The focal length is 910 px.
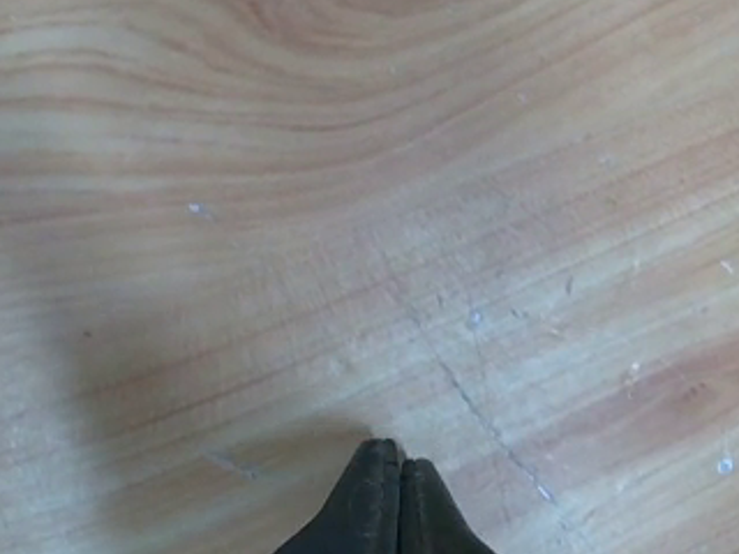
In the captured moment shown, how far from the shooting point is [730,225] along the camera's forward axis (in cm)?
16.2

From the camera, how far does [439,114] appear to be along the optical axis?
0.151 metres

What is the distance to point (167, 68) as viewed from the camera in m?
0.142

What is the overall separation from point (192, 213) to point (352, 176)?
1.02 inches

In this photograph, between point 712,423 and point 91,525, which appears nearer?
point 91,525

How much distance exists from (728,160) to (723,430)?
49 mm

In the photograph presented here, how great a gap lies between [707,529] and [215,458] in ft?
0.300

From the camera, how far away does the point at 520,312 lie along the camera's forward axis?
0.154 meters

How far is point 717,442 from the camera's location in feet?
0.533

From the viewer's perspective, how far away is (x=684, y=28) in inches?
6.28

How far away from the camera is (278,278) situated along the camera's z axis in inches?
5.75

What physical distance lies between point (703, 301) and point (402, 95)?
0.214ft

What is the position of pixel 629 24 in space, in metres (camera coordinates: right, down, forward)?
(0.045, -0.043, 0.157)

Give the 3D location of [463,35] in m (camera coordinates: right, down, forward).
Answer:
(0.015, -0.039, 0.151)

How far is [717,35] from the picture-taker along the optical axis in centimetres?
16.1

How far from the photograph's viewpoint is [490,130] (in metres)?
0.153

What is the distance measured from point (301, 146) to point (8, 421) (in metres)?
0.062

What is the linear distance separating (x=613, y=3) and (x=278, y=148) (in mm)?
63

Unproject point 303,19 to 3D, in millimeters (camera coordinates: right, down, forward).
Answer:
(-10, -40, 146)
